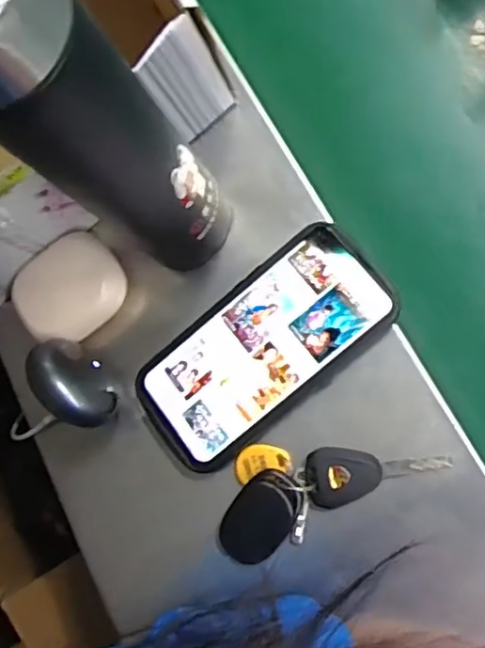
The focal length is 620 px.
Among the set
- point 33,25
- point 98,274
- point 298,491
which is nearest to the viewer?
point 33,25

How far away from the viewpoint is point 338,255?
0.370m

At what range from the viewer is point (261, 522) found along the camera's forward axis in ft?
1.156

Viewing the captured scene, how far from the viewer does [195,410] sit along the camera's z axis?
37.5cm

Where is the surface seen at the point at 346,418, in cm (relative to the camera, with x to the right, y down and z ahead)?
(6.2, 5.6, 36.3)

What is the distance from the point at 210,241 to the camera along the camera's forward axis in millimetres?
393

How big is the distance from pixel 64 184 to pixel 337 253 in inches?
6.26

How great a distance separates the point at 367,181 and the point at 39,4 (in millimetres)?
245

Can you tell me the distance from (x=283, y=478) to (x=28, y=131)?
0.225 meters

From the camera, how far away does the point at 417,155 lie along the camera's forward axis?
40.3 cm

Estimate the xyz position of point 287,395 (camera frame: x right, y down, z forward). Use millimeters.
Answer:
(26, 42, 362)

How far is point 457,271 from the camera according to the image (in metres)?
0.375

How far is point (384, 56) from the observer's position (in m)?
0.422

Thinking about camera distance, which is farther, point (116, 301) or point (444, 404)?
point (116, 301)

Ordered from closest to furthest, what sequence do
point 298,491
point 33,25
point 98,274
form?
1. point 33,25
2. point 298,491
3. point 98,274

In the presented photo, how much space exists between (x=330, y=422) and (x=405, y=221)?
0.448 ft

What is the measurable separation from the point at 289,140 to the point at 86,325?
7.06 inches

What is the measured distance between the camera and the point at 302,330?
365 mm

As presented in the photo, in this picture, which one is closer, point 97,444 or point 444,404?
point 444,404

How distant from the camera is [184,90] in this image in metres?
0.377

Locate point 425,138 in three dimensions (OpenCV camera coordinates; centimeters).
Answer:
(12.0, -12.1, 40.5)

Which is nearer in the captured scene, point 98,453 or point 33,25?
point 33,25

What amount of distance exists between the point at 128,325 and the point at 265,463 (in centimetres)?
13.7
